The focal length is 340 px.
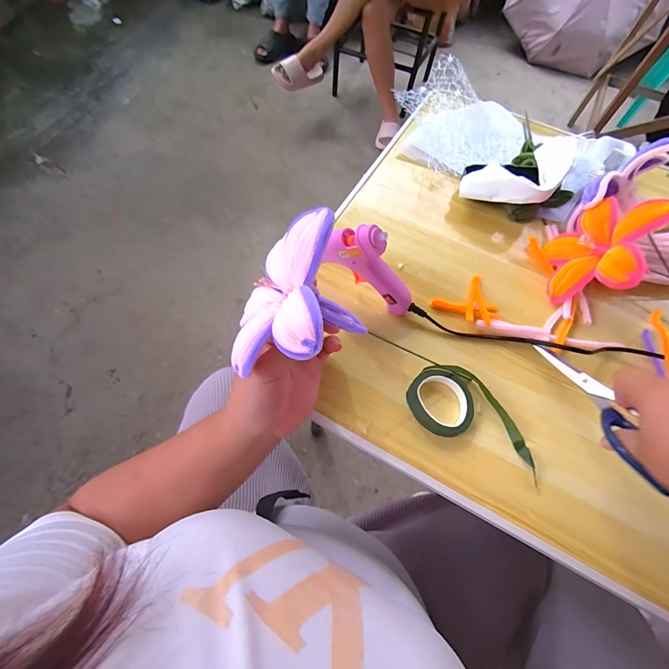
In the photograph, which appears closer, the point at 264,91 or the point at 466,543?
the point at 466,543

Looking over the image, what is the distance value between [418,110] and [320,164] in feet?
3.33

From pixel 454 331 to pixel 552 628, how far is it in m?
0.43

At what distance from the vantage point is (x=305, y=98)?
1.64 meters

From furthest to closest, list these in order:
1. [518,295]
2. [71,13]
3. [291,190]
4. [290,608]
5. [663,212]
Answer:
[71,13] > [291,190] > [518,295] > [663,212] > [290,608]

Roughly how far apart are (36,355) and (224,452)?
3.405 feet

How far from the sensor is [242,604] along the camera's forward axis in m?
0.20

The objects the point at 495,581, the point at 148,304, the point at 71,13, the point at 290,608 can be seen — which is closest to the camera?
the point at 290,608

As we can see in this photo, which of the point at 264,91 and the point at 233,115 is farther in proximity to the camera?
the point at 264,91

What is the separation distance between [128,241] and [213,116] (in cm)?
74.6

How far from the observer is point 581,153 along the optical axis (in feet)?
1.55

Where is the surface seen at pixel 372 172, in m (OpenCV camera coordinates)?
(0.053, -0.227, 0.478)

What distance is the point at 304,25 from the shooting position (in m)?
1.91

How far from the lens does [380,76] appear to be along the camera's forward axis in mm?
1405

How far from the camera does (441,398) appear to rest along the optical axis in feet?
1.12

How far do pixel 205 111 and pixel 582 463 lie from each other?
70.79 inches

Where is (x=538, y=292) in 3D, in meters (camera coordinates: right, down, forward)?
(0.246, -0.051, 0.412)

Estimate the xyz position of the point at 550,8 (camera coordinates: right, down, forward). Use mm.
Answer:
(1101, -1664, 1742)

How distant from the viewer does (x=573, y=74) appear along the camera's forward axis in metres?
1.91

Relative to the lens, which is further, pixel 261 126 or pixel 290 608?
pixel 261 126

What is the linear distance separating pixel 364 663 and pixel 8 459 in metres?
1.22

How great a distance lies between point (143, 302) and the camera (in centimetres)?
126.6

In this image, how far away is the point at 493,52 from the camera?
6.355ft
